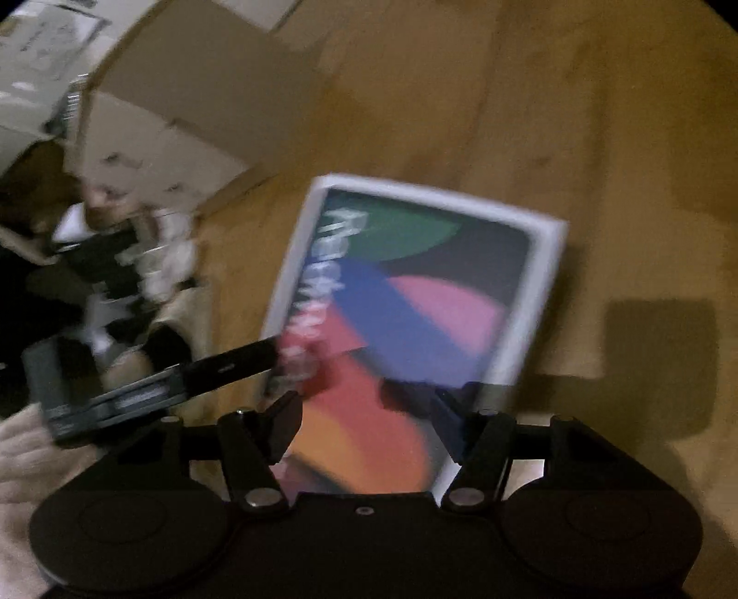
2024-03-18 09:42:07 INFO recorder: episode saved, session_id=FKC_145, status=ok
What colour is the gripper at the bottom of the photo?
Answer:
The gripper is black.
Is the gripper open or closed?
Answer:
The gripper is open, with a gap between its two fingers.
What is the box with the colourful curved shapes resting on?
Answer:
It is resting on a brown wooden surface.
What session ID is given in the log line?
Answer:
FKC_145
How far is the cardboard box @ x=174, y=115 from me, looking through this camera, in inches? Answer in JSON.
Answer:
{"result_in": 15}
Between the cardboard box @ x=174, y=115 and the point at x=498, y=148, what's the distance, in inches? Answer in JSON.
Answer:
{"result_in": 17}
